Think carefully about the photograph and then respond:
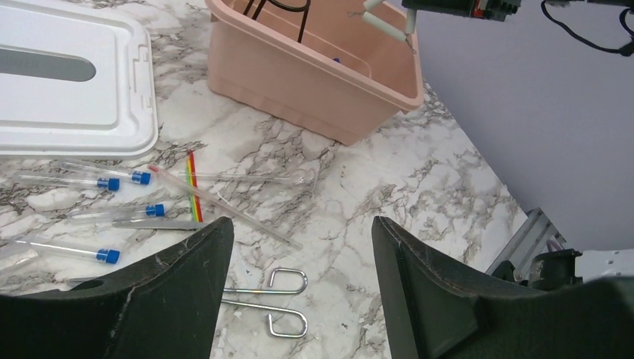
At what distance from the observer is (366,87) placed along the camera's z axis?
39.9 cm

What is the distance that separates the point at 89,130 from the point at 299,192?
25.5 centimetres

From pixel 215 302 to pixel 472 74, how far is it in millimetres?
756

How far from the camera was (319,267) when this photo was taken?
1.356 ft

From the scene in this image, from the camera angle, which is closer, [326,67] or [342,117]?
[326,67]

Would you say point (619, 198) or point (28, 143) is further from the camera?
point (619, 198)

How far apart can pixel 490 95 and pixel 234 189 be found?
59.5 cm

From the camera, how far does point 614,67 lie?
542 millimetres

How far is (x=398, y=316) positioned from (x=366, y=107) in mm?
366

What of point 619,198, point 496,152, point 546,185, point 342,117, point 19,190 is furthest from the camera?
point 496,152

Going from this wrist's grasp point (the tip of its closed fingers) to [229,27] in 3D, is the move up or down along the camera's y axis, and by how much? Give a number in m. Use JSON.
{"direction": "up", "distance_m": 0.186}

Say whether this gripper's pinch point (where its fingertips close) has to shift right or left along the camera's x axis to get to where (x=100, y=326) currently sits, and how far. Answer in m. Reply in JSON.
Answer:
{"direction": "left", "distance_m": 0.031}

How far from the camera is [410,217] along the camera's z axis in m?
0.528

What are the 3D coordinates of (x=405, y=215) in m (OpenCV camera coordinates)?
(0.139, 0.053, 0.526)

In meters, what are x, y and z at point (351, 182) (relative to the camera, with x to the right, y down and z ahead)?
(0.049, -0.002, 0.505)

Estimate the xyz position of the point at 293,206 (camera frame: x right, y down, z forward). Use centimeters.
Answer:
(-3.6, 3.0, 43.5)

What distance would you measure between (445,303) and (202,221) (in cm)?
34.2

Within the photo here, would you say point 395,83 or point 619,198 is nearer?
point 395,83

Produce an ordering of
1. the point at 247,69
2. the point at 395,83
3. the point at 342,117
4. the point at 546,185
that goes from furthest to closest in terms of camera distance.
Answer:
the point at 546,185 > the point at 395,83 > the point at 342,117 > the point at 247,69

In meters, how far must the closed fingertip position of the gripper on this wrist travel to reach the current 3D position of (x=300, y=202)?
0.295

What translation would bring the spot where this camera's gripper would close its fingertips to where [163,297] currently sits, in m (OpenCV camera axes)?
(-0.031, 0.009, -0.071)

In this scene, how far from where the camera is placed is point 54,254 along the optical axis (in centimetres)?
29.3

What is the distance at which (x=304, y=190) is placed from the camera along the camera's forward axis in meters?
0.455

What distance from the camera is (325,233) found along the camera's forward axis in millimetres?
440

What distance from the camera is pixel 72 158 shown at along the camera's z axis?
1.096 ft

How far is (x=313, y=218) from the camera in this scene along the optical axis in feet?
1.449

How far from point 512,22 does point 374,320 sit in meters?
0.610
